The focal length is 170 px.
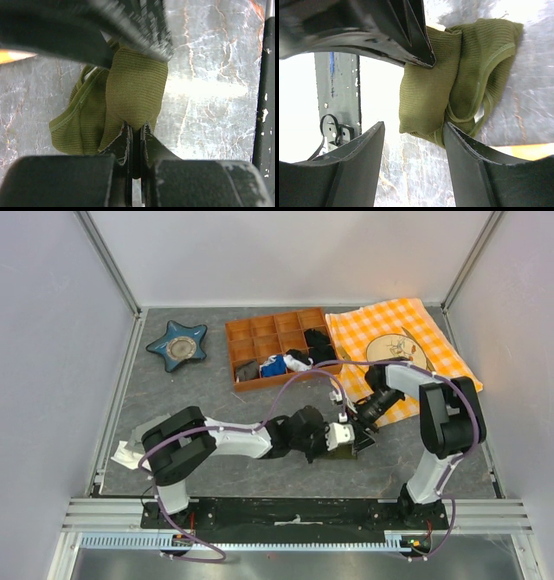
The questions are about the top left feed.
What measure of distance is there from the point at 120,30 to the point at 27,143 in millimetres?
169

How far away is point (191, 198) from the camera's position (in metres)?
0.029

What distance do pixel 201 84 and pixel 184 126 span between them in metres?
0.046

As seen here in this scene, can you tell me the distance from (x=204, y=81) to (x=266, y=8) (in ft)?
0.320

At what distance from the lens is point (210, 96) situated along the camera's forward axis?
168 mm

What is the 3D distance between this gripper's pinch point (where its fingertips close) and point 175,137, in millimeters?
44

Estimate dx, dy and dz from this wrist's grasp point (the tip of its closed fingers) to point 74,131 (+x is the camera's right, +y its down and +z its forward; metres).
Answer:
(-0.057, 0.006, 0.004)

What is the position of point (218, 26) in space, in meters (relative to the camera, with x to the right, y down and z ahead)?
(0.080, -0.080, 0.170)

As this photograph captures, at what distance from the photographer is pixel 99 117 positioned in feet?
0.527

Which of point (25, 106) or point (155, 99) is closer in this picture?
point (155, 99)

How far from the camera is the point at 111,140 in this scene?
0.147 m

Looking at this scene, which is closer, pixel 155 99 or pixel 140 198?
pixel 155 99

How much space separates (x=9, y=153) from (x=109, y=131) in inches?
4.63

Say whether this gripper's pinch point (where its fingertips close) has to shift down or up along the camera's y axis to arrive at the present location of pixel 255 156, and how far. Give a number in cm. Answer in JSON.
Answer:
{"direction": "down", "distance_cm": 3.3}

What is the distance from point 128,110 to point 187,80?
76 mm

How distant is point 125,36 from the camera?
7.2 cm

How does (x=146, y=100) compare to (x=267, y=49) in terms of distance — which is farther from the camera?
(x=267, y=49)

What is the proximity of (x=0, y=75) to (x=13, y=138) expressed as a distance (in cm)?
6.9

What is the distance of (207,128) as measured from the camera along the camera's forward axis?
168 mm

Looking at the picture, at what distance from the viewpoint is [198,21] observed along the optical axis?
171mm

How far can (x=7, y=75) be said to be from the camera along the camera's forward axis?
0.178 meters

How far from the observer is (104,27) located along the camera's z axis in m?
0.067

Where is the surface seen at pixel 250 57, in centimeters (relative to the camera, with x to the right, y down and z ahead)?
(11.1, -4.7, 16.8)

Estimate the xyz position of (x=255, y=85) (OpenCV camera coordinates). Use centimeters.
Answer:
(11.6, -1.8, 16.7)

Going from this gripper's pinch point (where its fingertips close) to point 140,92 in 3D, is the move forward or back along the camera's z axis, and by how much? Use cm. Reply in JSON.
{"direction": "back", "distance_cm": 2.3}
